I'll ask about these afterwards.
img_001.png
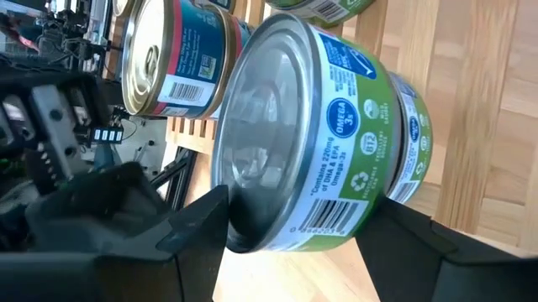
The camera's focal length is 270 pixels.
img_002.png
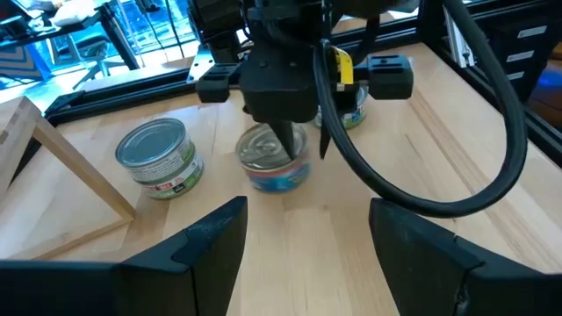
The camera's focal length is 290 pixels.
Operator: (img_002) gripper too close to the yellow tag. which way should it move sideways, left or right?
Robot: Left.
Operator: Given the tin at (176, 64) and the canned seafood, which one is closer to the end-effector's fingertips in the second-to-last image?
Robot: The canned seafood.
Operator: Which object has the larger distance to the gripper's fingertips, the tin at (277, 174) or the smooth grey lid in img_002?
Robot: The smooth grey lid.
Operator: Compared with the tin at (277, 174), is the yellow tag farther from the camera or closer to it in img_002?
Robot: Closer.
